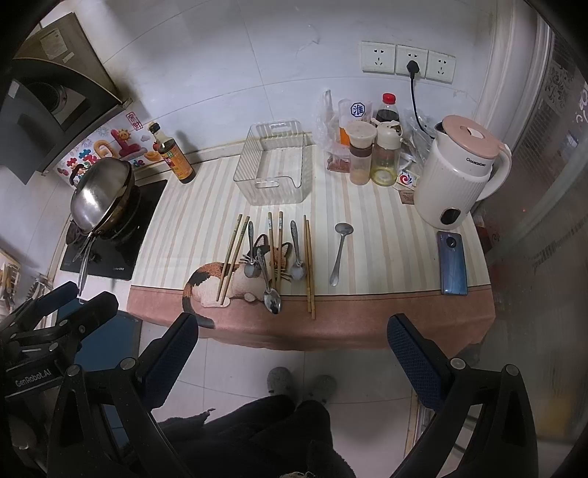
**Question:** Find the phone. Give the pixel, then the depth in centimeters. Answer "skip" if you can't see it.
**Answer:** (x=453, y=263), 42.0 cm

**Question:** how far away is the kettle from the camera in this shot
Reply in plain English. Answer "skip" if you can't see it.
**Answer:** It's roughly 32.4 cm from the lens.

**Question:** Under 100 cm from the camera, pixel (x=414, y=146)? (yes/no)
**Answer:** Yes

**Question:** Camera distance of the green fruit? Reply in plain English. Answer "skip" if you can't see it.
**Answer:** skip

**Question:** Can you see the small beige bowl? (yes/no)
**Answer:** No

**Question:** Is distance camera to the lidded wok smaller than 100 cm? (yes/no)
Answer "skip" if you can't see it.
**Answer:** Yes

